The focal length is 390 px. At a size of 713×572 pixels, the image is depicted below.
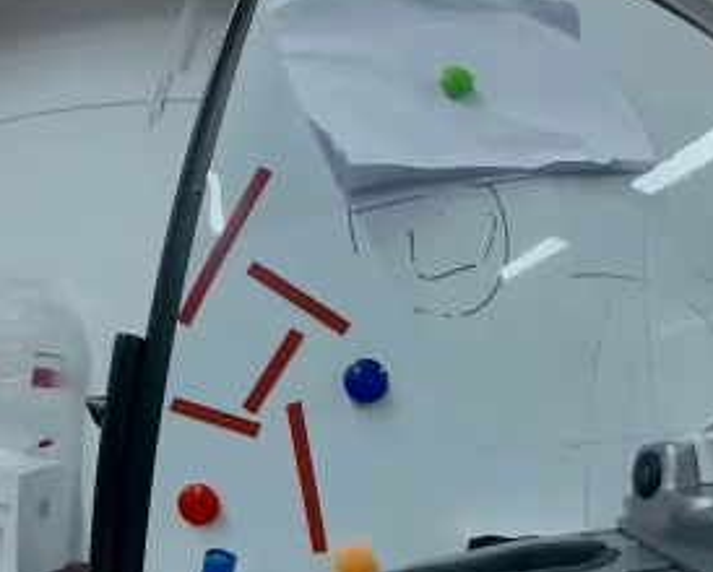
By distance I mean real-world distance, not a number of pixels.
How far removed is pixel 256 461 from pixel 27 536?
1069 mm

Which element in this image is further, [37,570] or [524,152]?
[37,570]

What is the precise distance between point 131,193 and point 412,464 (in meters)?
1.36

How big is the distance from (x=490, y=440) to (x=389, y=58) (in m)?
0.32

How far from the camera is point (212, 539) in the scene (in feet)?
0.70

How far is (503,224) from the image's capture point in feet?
1.02

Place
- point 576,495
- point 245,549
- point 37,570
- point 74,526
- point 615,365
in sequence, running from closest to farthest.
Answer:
1. point 245,549
2. point 576,495
3. point 615,365
4. point 37,570
5. point 74,526

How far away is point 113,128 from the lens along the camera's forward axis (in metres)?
1.35

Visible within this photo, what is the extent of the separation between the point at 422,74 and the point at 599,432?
0.32 metres

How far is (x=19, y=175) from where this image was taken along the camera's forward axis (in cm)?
127.2

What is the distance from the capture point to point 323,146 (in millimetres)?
309

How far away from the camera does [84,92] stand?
1410mm

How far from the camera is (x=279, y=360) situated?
25.8 cm

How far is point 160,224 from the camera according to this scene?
48.12 inches

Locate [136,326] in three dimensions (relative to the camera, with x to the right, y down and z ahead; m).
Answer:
(-0.674, 0.094, 1.108)

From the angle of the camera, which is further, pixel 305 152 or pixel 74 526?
pixel 74 526

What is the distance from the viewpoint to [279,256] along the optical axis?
280 mm

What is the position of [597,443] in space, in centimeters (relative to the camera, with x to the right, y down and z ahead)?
(19.0, 10.8, 26.9)

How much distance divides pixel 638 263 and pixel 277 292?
30.0 centimetres

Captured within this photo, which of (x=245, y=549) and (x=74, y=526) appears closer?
(x=245, y=549)

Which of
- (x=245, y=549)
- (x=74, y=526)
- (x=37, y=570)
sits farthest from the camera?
(x=74, y=526)

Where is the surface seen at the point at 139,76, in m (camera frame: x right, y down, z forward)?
(-0.804, -0.884, 1.437)

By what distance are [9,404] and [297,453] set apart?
111.9cm
